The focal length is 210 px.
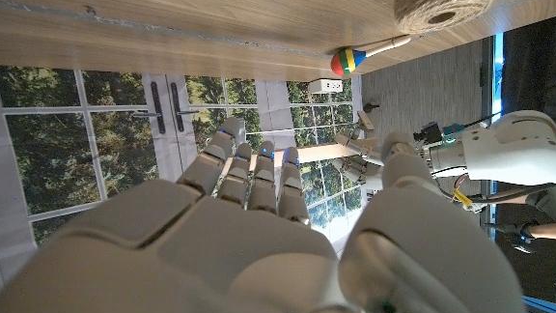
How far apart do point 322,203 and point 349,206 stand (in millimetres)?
199

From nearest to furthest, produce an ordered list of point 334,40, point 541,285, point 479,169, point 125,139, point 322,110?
point 479,169 < point 334,40 < point 125,139 < point 322,110 < point 541,285

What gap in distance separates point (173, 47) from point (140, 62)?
0.380 ft

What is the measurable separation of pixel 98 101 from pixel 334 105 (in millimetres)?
857

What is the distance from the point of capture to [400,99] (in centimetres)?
188.1

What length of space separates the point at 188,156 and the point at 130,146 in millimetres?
134

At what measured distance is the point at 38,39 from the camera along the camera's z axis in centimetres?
36.6

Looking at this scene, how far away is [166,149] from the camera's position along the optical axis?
605 mm

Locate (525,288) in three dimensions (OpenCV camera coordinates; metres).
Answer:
(1.737, 0.853, 1.366)

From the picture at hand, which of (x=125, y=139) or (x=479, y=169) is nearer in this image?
(x=479, y=169)

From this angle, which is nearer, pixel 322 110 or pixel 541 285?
pixel 322 110

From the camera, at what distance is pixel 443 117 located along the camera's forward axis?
64.57 inches

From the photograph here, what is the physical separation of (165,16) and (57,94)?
34.9 centimetres

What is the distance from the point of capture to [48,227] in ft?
1.59

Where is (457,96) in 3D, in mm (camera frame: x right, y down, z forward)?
(1375, -427, 1553)

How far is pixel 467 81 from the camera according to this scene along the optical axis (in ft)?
4.90

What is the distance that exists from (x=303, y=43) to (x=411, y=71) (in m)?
1.75

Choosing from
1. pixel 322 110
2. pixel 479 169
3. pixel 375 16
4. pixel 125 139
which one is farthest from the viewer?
pixel 322 110

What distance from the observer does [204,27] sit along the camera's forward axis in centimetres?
37.3

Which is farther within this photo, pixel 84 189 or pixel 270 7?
pixel 84 189

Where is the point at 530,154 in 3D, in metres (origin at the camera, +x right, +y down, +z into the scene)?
(0.337, -0.003, 0.262)

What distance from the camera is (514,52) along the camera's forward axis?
1289mm

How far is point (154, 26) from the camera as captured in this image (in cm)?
35.7
